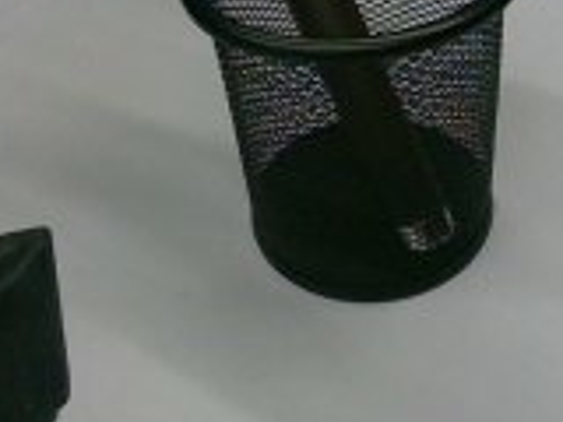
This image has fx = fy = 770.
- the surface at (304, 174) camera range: 8.1 inches.
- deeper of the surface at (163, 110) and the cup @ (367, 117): The surface at (163, 110).
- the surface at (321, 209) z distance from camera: 8.5 inches.
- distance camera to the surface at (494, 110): 8.4 inches.
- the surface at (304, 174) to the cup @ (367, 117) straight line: 1.1 inches.
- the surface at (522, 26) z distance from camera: 13.0 inches.
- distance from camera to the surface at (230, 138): 11.9 inches.
